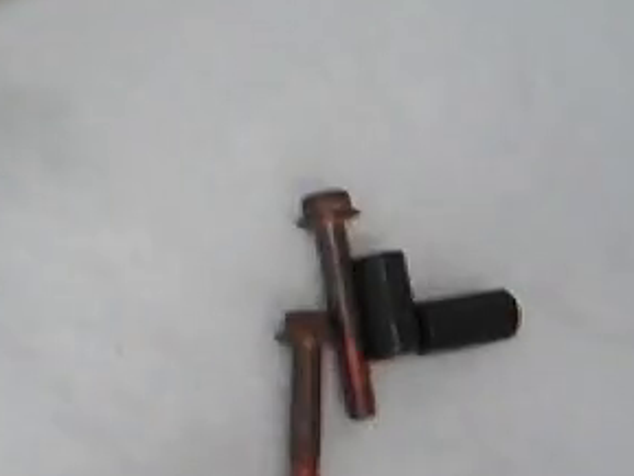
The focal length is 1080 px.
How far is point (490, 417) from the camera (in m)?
0.34
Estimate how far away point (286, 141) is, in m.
0.33
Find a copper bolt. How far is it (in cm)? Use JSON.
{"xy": [330, 209], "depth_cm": 32.3}
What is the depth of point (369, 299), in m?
0.32
